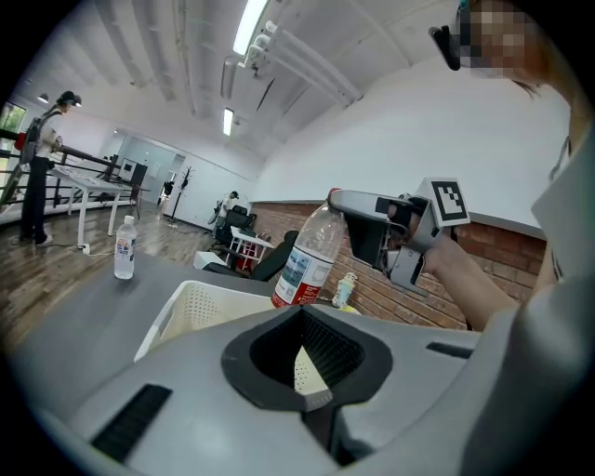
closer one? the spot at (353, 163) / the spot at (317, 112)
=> the spot at (353, 163)
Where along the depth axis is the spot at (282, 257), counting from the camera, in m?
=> 1.185 m
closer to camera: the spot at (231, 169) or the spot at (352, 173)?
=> the spot at (352, 173)
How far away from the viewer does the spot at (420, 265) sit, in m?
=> 0.151 m
